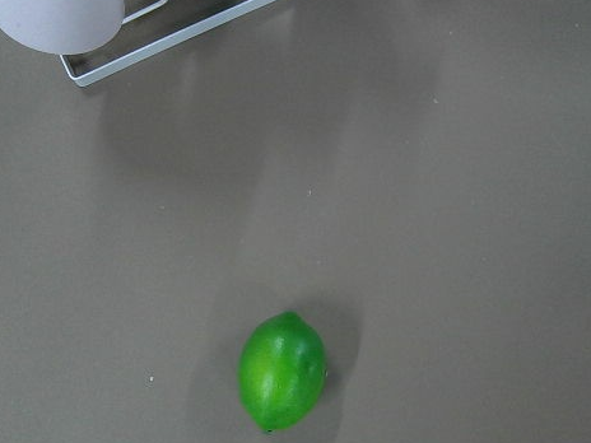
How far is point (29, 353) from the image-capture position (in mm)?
400

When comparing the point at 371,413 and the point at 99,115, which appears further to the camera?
the point at 99,115

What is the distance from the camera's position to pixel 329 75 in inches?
16.66

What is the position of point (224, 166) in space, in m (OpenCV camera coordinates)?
(-0.049, -0.039, 0.416)

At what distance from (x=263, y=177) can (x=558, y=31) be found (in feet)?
0.779

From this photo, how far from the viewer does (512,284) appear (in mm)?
404

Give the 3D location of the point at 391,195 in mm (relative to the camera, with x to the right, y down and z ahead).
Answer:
(67, -18, 412)

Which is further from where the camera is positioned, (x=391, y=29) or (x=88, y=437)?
(x=391, y=29)

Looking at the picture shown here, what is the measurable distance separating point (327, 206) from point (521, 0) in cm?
20.6

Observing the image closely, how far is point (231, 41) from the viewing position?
1.399 feet

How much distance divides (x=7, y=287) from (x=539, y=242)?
36.7 centimetres

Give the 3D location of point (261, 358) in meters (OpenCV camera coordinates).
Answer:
(-0.020, 0.083, 0.358)

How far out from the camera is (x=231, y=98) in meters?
0.421

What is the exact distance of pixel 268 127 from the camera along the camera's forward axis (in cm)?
41.9

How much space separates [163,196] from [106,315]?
0.294 feet

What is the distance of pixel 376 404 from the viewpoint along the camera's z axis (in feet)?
1.295

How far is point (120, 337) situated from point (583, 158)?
344 mm

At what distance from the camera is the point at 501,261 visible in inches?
16.00

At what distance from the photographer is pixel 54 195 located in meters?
0.413

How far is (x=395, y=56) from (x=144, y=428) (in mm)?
310
